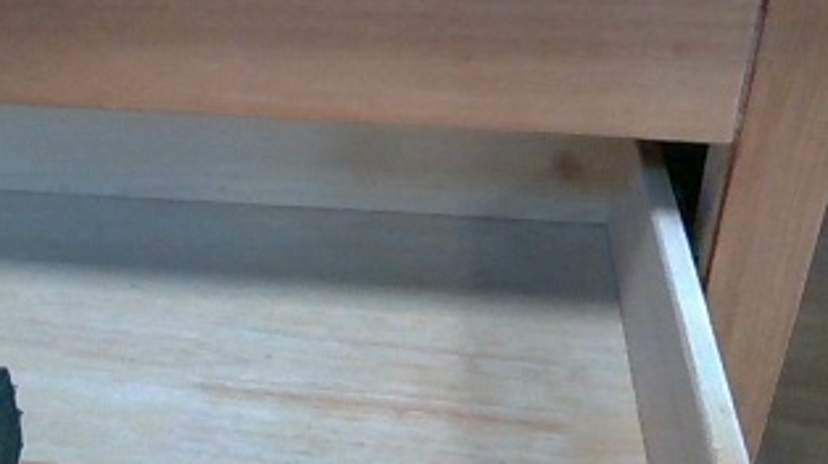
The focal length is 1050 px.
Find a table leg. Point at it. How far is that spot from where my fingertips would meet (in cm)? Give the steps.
Where the fingertips would meet: at (426, 396), depth: about 10.0 cm
Table leg: at (821, 27), depth: about 35.1 cm
Forward = object depth - fingertip depth = 35.1 - 10.0 = 25.1 cm
Right of the fingertips: about 15.2 cm
Down from the fingertips: about -6.7 cm
Distance = sqrt(forward^2 + right^2 + down^2) = sqrt(25.1^2 + 15.2^2 + (-6.7)^2) = 30.1 cm
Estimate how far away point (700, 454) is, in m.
0.317
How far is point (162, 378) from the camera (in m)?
0.433
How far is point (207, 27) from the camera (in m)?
0.373
